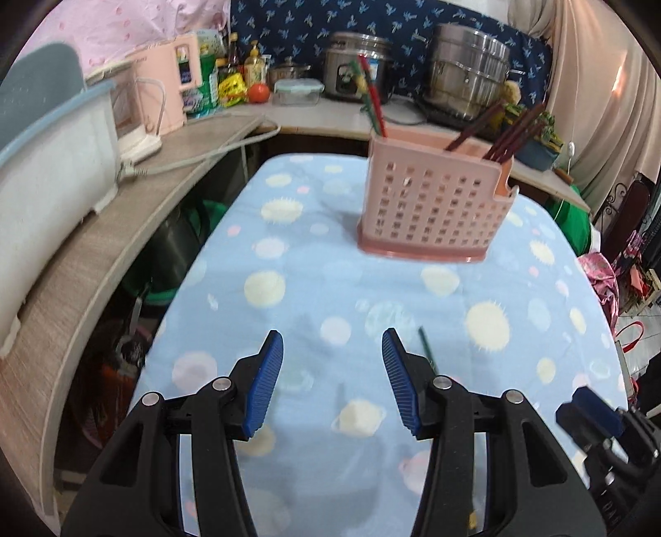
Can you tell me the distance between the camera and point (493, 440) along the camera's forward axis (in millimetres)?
56

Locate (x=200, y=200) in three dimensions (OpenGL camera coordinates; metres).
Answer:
(-0.318, 0.164, -0.544)

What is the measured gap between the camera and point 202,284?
0.881ft

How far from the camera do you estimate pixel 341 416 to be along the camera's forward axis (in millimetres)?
188

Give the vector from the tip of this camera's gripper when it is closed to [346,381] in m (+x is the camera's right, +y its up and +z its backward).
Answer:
(0.013, -0.066, -0.080)

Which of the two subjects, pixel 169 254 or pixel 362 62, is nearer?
pixel 362 62

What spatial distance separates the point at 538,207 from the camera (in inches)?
18.27

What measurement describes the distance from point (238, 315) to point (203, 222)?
436 millimetres

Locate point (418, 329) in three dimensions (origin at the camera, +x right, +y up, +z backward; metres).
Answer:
(0.090, -0.063, -0.247)

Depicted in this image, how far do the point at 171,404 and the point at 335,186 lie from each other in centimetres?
40.3

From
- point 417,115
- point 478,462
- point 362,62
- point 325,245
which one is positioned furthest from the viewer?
point 417,115

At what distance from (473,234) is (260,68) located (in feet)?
3.121

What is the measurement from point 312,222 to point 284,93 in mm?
552

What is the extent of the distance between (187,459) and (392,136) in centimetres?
38.4

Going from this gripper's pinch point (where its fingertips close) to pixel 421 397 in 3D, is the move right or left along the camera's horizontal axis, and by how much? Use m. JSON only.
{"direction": "right", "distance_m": 0.030}

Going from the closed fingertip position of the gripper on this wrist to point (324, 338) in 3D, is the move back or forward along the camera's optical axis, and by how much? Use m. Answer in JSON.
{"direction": "forward", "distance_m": 0.107}

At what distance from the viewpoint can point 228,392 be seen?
2.79 inches

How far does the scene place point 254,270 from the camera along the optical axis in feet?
0.943

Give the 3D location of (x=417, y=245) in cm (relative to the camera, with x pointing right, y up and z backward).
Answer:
(10.5, 2.8, -29.8)

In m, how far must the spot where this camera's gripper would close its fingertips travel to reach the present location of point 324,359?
0.105

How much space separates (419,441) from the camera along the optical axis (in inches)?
6.77

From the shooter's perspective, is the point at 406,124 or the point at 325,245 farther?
the point at 406,124

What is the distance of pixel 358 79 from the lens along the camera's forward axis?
0.200 m

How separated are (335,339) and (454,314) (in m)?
0.136

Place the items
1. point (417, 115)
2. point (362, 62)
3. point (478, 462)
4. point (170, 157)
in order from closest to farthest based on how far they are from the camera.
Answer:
point (478, 462) < point (362, 62) < point (170, 157) < point (417, 115)

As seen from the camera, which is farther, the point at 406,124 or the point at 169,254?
the point at 406,124

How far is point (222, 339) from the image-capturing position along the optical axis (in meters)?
0.228
